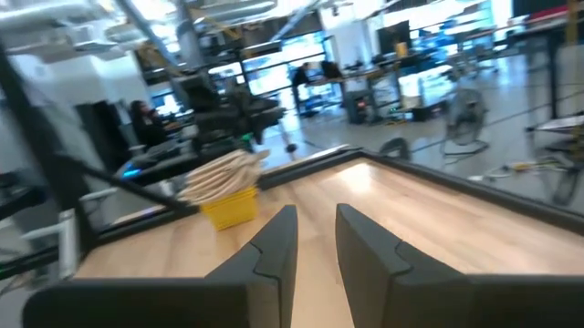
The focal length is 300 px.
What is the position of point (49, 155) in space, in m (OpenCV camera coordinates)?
(-0.524, -0.024, 0.643)

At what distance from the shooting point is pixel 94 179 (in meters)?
0.686

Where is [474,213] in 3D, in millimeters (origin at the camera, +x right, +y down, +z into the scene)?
(282, 72, 447)

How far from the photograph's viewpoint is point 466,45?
468.2 centimetres

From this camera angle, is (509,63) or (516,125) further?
(509,63)

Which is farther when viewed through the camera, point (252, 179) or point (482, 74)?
point (482, 74)

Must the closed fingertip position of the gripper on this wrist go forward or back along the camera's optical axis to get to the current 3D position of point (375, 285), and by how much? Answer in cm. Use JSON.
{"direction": "back", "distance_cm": 3.8}

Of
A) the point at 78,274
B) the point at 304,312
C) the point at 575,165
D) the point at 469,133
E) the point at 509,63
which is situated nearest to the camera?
the point at 304,312

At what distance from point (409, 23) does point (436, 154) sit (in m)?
2.386

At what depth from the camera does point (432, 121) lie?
4411 millimetres

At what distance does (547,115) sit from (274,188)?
3.310 m

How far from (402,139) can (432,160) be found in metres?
2.570

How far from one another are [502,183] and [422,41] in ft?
10.956

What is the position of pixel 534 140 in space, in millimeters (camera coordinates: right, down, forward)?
(2287, -240, 2744)

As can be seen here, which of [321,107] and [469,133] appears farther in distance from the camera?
[321,107]

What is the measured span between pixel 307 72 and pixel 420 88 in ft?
6.513

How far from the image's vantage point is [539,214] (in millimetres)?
396

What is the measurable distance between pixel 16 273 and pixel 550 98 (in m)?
3.822

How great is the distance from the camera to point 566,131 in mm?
2497

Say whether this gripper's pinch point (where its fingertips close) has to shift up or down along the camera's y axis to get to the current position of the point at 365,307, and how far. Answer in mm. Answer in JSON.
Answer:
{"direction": "down", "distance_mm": 19}

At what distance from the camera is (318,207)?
2.001ft

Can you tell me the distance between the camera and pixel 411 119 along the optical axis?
4.699 meters

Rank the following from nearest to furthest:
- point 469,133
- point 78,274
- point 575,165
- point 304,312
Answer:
point 304,312 → point 78,274 → point 575,165 → point 469,133

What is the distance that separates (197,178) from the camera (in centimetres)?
60.3

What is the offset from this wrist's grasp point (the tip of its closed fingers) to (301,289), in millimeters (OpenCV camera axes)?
(6, 143, 279)

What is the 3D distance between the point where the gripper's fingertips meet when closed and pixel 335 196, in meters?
0.538

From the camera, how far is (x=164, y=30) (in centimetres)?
456.3
